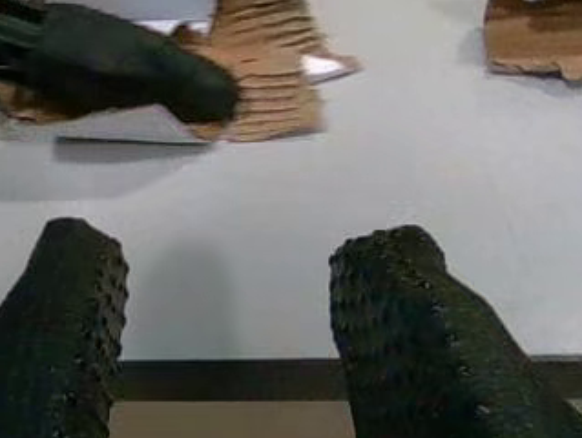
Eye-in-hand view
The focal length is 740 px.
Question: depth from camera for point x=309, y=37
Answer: about 228 millimetres

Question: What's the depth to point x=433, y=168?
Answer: about 197 millimetres

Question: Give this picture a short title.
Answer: Gripper Over Torn Cardboard

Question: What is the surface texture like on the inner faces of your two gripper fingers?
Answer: They are covered in rows of small raised bumps.

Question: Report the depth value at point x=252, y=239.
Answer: about 182 millimetres

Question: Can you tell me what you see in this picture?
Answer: My two dark, textured gripper fingers are over a pale work surface, with torn pieces of brown cardboard near the top and another dark, finger-like object resting over one of them.

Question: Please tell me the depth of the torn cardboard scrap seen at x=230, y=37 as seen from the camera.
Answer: about 223 millimetres

